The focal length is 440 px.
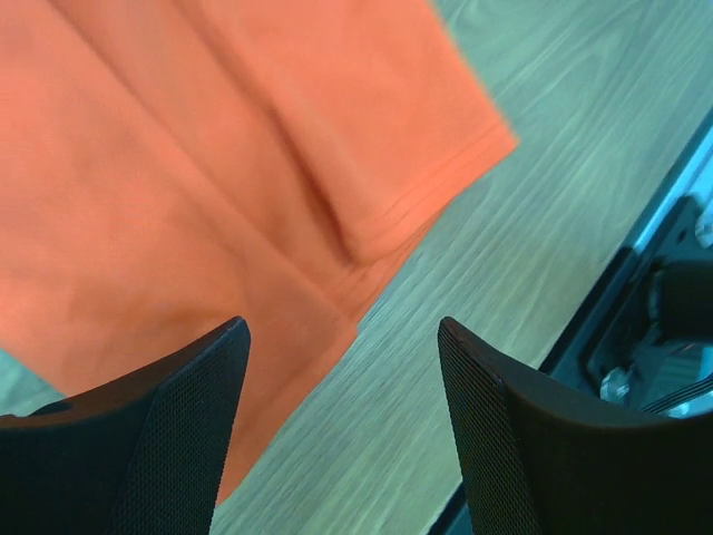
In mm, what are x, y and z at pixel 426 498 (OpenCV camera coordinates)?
(35, 118, 227)

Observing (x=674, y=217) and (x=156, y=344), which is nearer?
(x=156, y=344)

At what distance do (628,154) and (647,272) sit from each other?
0.09 m

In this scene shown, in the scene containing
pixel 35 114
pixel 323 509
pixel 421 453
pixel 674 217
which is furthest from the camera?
pixel 674 217

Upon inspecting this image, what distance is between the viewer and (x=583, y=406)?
0.07m

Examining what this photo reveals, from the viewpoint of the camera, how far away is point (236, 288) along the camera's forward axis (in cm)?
17.6

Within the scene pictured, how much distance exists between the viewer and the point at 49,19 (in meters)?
0.14

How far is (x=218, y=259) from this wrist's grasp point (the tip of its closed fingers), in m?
0.06

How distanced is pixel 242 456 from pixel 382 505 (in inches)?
3.37

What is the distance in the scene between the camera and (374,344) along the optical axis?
0.21 meters

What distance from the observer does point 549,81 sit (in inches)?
10.97

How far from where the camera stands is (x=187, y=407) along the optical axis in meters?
0.10

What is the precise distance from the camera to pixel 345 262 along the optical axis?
19.2 centimetres

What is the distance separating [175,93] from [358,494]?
0.19 meters

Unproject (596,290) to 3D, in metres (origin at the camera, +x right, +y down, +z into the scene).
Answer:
(0.167, 0.012, 0.306)

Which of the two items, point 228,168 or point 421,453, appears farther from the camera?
point 421,453

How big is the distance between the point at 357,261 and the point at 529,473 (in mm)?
129

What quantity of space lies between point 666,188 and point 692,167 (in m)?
0.05

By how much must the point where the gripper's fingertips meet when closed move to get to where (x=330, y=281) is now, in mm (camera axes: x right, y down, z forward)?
(-6, -15, 40)

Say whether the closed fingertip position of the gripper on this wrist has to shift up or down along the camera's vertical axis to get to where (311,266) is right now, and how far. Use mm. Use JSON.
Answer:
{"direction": "up", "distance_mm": 21}

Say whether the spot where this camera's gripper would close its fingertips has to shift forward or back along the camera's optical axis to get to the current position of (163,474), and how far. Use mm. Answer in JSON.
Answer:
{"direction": "back", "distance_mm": 62}

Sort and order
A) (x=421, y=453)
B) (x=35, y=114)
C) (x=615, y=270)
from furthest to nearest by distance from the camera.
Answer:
(x=615, y=270)
(x=421, y=453)
(x=35, y=114)

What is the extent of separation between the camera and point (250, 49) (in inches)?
7.03

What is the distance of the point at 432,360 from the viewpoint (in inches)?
9.03

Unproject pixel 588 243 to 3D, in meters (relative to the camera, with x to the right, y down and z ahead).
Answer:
(0.158, -0.020, 0.299)

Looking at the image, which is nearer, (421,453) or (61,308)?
(61,308)

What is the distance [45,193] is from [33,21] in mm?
56
